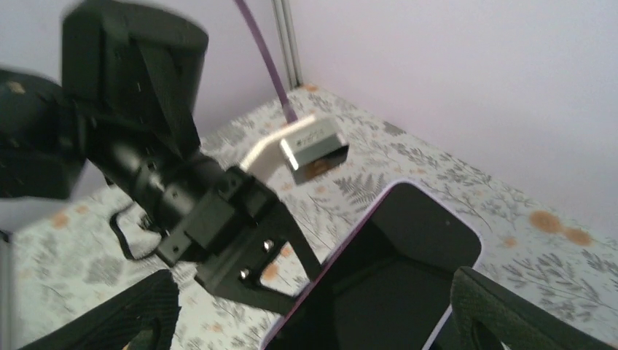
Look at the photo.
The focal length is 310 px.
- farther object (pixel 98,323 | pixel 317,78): pixel 317,78
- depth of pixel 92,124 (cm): 20.2
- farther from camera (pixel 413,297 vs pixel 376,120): pixel 376,120
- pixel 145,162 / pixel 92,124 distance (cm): 4.4
